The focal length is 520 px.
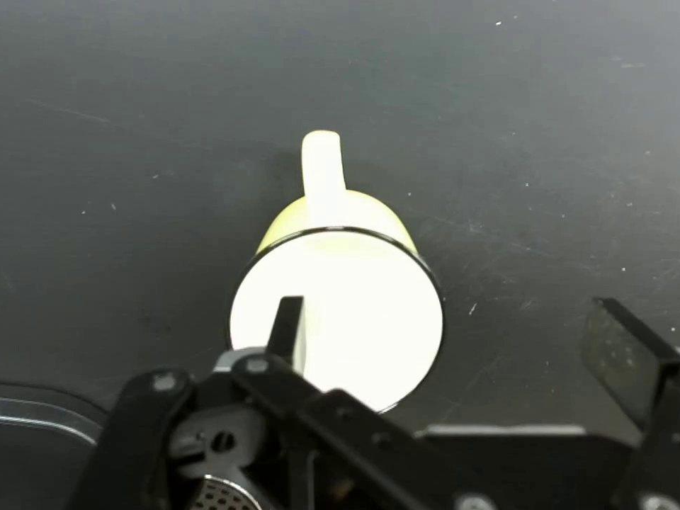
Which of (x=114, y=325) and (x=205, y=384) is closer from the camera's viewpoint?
(x=205, y=384)

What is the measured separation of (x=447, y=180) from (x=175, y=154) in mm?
149

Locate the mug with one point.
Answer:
(363, 297)

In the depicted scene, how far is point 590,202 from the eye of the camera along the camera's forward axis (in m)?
0.29

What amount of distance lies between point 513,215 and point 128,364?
25.2 centimetres

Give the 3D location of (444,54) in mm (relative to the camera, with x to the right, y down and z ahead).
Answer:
(53, -102, 264)

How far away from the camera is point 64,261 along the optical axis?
30.6 cm

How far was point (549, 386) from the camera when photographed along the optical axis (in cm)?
33.6

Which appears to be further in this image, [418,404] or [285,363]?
[418,404]

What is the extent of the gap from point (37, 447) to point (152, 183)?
18.3cm

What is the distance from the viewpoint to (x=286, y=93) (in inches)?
10.65

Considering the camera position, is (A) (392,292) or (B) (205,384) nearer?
(B) (205,384)

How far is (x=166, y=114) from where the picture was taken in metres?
0.28

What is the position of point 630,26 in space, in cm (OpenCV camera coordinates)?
(14.6, -11.5, 25.8)

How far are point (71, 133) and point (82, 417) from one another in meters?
0.18

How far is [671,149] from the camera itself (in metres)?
0.28

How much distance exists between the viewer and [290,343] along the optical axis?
12.8 centimetres

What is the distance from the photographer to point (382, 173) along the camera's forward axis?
28.6cm
